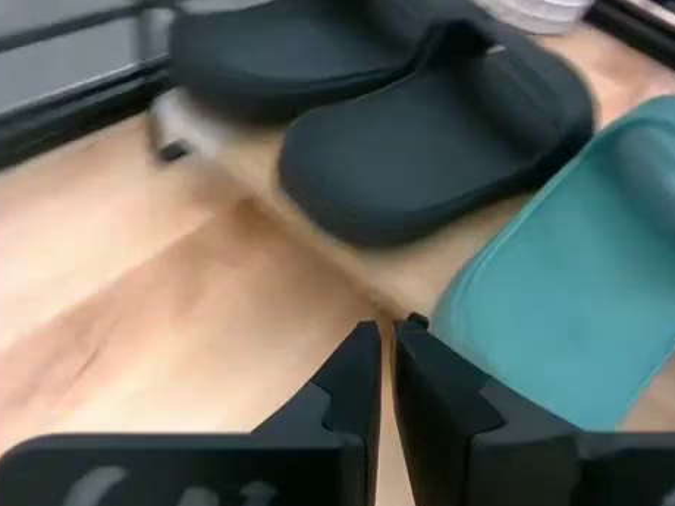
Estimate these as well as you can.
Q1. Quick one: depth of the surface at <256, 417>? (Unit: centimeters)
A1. 20.8cm

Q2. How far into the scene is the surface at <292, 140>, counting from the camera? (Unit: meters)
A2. 0.209m

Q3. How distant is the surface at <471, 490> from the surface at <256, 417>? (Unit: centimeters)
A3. 16.5cm

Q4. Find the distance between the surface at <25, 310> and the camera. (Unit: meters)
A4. 0.214m

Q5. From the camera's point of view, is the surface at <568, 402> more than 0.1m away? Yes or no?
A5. yes

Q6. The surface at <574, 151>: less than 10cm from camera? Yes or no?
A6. no

